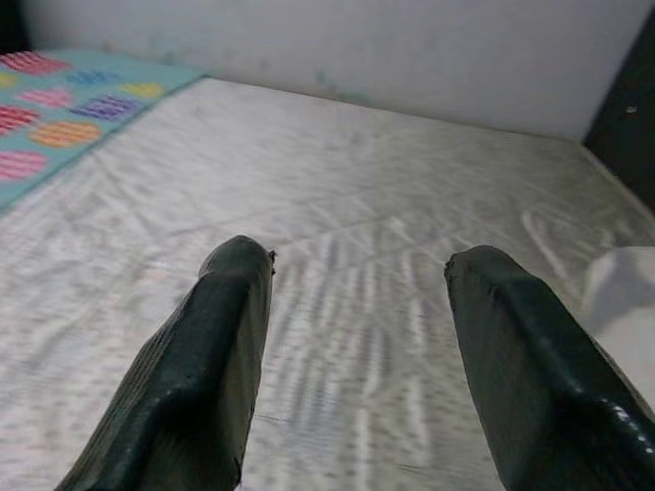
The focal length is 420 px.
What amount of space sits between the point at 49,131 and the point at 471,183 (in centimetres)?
92.2

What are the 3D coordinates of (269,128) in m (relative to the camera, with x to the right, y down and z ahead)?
(-0.148, -0.287, 1.036)

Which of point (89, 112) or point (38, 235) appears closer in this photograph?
point (38, 235)

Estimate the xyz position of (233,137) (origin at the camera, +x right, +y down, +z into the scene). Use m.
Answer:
(-0.222, -0.247, 0.969)

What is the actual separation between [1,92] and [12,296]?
724 mm

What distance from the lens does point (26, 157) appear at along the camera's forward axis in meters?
0.78

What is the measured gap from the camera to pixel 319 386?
0.47 meters

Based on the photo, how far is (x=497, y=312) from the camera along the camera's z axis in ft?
0.24

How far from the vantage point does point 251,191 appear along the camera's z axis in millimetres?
785

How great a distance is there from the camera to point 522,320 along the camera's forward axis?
0.07 meters

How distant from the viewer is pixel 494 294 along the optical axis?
0.249 feet

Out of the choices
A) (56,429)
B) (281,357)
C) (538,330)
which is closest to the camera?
(538,330)

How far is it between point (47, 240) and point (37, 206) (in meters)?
0.10

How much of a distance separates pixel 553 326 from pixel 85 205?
76.3 cm

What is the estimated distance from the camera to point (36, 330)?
1.562 feet

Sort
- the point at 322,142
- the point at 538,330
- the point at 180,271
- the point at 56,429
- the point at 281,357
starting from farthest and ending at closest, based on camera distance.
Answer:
the point at 322,142, the point at 180,271, the point at 281,357, the point at 56,429, the point at 538,330

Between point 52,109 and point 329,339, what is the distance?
87.3 cm

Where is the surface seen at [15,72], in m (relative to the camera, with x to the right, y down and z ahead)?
(-0.811, -0.443, 1.070)

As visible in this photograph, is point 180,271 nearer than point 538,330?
No

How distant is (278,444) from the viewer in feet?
1.34

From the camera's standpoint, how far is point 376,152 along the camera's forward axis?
100.7cm

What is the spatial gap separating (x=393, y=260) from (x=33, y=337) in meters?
0.49

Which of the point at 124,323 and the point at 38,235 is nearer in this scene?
the point at 124,323
